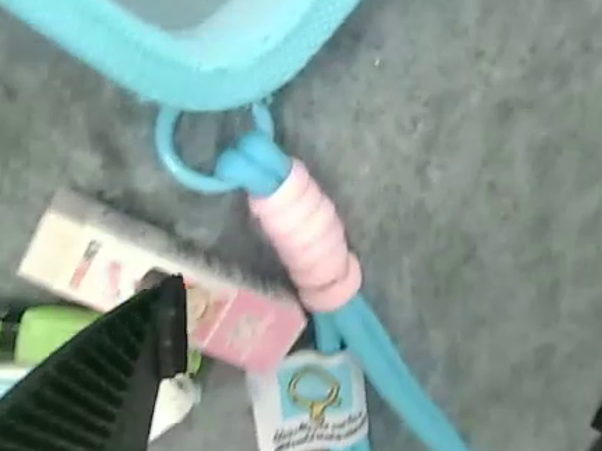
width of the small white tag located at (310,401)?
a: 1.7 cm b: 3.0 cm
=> b
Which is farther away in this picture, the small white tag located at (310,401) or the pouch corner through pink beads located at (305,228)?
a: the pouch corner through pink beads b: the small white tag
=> b
